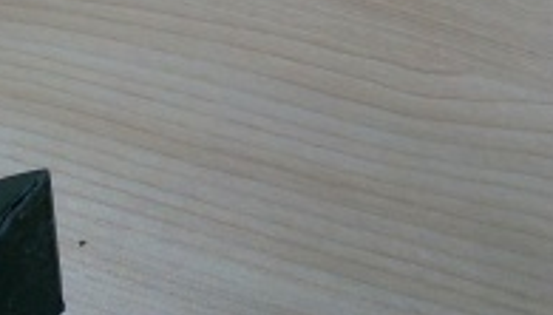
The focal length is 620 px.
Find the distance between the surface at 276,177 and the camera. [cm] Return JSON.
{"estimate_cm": 16.1}

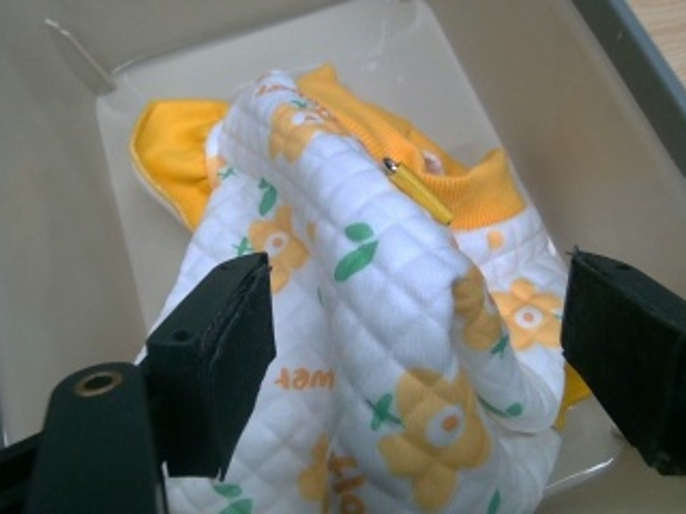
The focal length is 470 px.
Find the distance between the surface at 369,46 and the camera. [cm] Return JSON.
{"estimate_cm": 23.2}

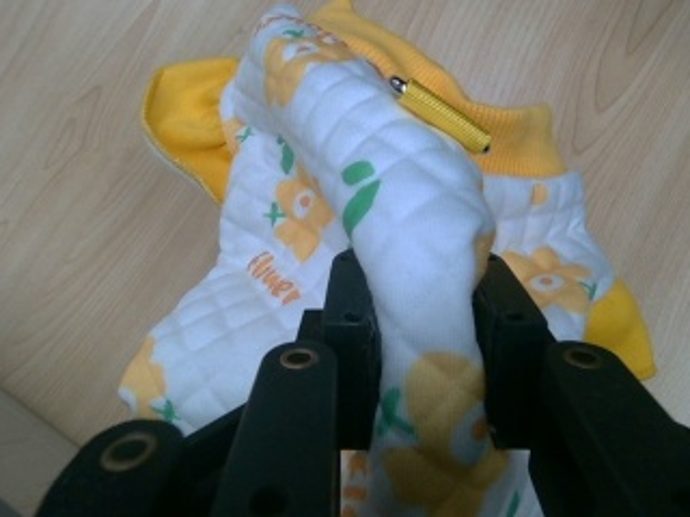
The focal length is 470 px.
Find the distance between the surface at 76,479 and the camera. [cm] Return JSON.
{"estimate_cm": 5.4}

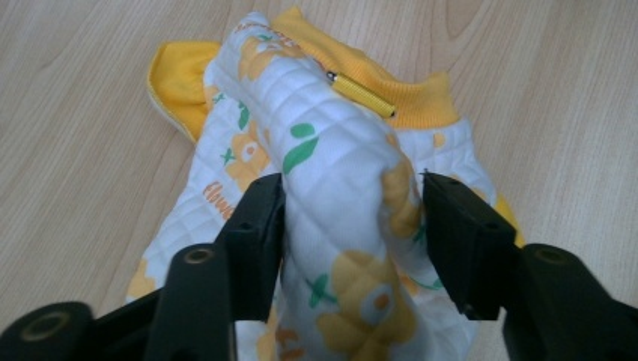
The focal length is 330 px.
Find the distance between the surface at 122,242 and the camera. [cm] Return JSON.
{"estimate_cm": 17.9}

